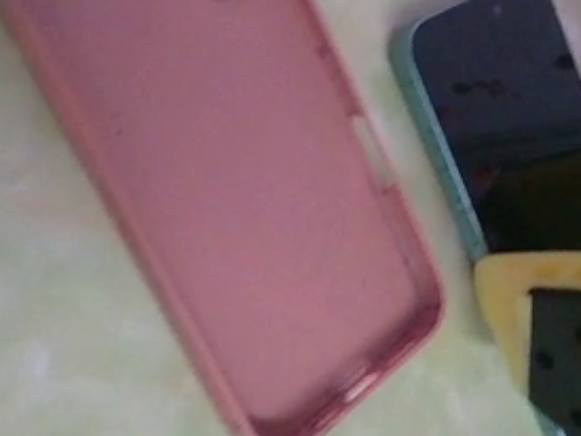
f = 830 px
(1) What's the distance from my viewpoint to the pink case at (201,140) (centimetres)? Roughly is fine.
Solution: approx. 21 cm
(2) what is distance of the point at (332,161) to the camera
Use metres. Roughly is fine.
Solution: approx. 0.23 m
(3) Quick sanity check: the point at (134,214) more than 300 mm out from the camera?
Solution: no
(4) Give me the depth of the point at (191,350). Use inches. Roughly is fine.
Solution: approx. 8 in
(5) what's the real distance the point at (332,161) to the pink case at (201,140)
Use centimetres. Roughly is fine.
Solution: approx. 4 cm
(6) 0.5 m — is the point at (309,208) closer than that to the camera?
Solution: yes
